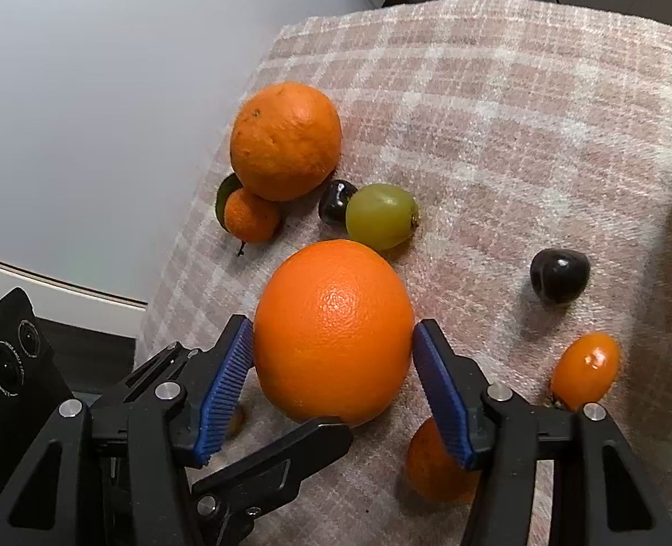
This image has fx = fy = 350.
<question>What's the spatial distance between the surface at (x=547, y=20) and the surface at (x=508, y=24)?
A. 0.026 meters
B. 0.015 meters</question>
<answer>A.</answer>
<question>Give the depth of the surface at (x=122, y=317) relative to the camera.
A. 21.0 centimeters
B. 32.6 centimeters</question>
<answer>B.</answer>
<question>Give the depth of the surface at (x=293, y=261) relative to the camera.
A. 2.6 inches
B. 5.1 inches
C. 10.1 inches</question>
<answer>B.</answer>
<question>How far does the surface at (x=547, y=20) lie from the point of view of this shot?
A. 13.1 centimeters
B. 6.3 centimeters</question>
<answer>A.</answer>
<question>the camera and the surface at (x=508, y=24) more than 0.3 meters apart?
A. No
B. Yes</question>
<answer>A.</answer>
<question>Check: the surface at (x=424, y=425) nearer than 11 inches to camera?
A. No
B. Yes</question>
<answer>B.</answer>
